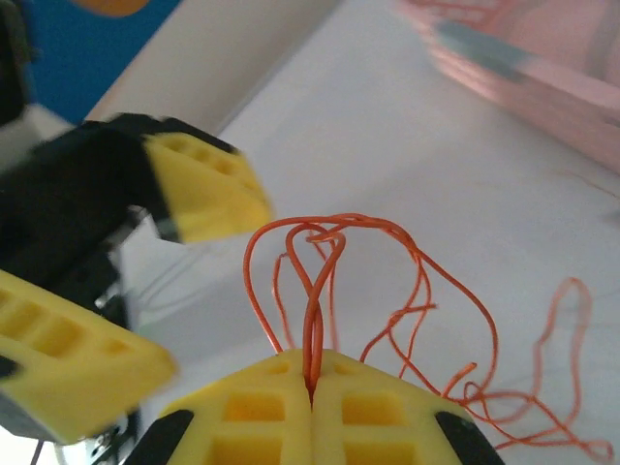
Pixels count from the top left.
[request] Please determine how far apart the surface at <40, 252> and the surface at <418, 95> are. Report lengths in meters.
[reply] roughly 0.321m
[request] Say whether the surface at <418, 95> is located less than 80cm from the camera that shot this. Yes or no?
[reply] yes
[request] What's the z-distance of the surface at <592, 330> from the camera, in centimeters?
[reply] roughly 19.8cm
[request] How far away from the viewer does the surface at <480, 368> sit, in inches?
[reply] roughly 8.7in
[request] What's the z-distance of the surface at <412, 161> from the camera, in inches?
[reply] roughly 12.7in
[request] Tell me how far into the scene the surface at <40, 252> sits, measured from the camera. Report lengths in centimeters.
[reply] roughly 14.9cm
